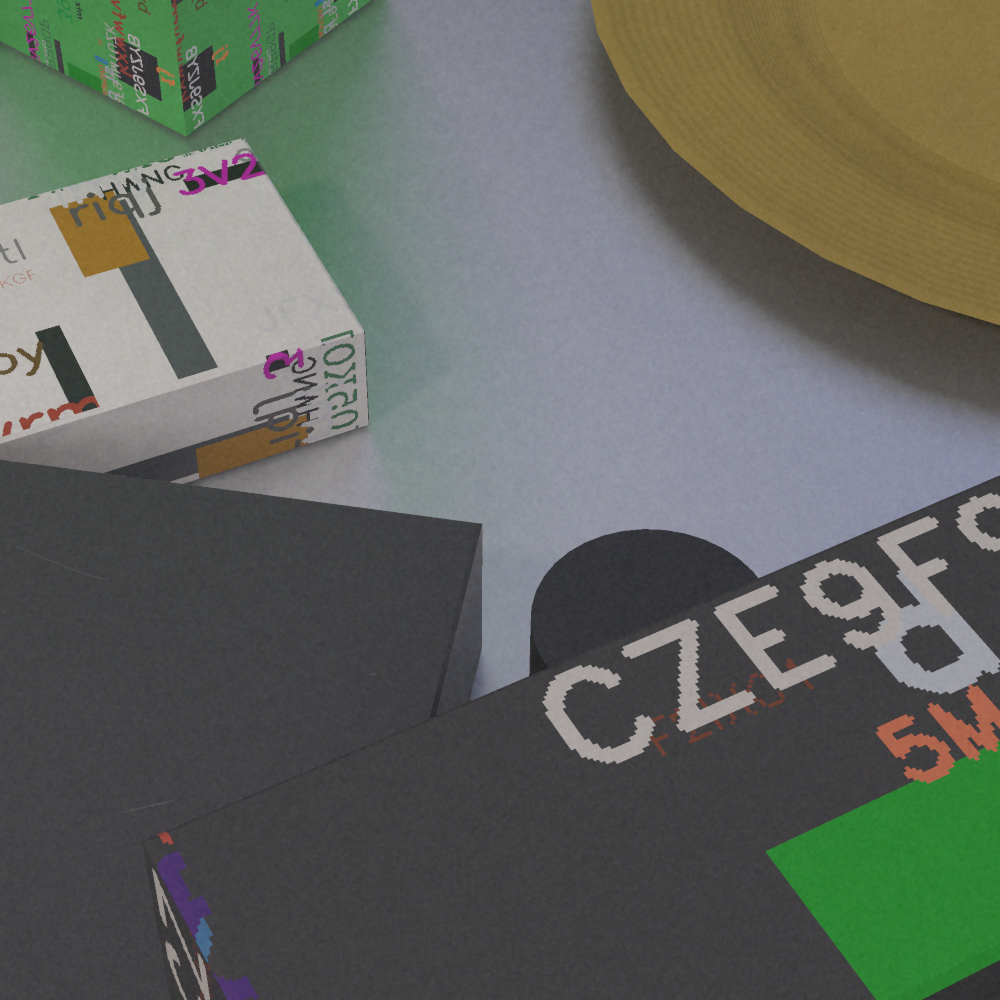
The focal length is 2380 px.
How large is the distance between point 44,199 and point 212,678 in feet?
0.46

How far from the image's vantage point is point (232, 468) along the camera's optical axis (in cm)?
47.2

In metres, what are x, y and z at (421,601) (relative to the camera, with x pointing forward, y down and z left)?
(0.401, 0.017, 0.013)

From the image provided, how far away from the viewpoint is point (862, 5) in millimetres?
573

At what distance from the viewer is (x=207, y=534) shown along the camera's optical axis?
411 mm

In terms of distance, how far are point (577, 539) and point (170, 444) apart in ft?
0.26

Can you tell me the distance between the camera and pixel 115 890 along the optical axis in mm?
362

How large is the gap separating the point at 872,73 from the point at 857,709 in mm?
385

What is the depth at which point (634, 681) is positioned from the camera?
194mm

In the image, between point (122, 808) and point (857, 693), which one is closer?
point (857, 693)

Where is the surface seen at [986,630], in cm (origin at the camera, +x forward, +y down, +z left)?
(19.8, 1.1, -4.0)

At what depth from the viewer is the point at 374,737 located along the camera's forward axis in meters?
0.38

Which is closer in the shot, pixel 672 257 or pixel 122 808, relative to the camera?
pixel 122 808

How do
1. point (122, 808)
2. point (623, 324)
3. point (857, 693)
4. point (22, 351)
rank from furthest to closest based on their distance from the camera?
point (623, 324)
point (22, 351)
point (122, 808)
point (857, 693)

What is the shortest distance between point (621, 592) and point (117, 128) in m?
0.23

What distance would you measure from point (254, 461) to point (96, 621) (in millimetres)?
82

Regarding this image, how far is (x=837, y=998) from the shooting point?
174 mm

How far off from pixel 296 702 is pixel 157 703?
23 millimetres

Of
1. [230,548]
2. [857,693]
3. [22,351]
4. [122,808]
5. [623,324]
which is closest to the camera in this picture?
[857,693]

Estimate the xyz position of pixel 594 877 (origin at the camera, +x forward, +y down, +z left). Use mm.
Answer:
(181, 29, -7)

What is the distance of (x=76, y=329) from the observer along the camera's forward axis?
0.46 metres

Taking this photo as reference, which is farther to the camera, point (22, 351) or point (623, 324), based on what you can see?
point (623, 324)

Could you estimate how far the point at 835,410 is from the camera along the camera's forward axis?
1.588 ft
